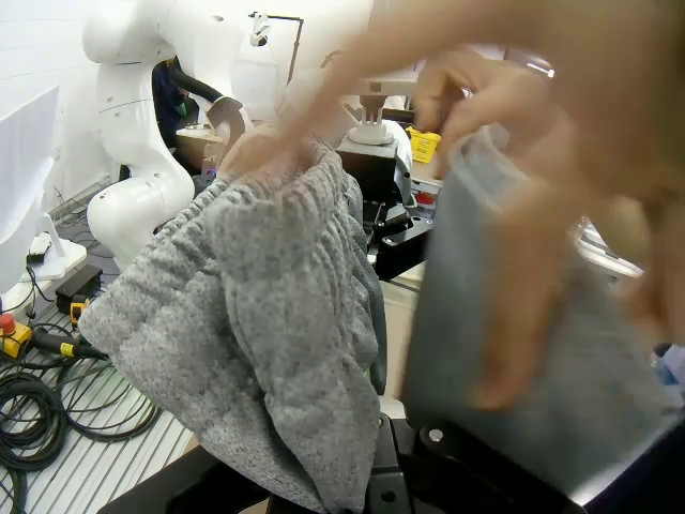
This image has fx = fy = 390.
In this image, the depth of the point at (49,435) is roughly 51.1 centimeters.
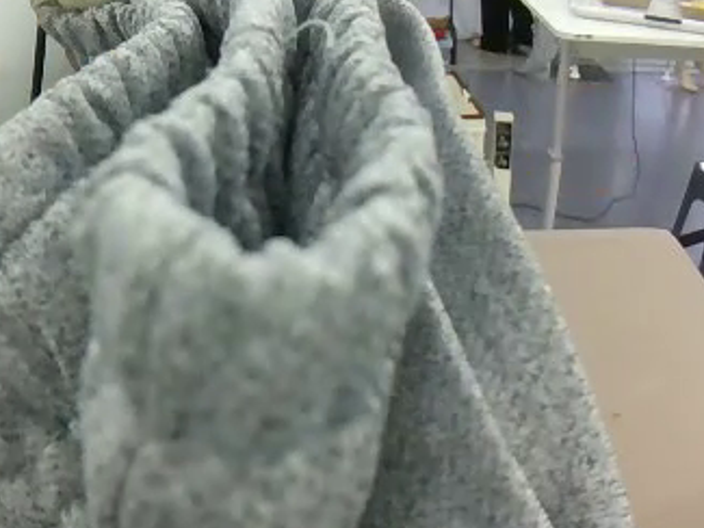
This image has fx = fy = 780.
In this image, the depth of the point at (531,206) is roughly 280.4 centimeters.
